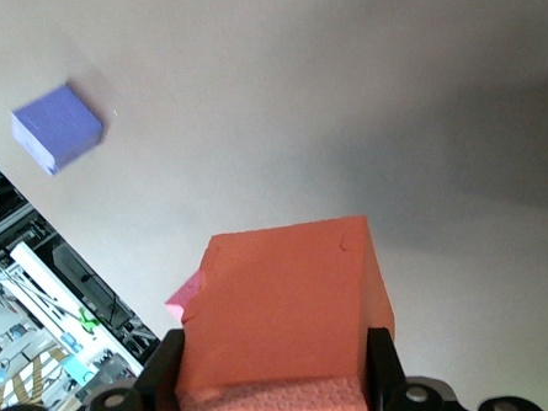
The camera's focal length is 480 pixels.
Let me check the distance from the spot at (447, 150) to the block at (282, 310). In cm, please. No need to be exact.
13 centimetres

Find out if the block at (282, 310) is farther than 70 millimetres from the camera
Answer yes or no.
yes

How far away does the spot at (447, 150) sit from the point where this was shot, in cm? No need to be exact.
23 centimetres

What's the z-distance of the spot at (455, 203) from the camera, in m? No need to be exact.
0.25 metres

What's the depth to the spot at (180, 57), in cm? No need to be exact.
33 centimetres

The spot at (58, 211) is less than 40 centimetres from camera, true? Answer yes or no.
no

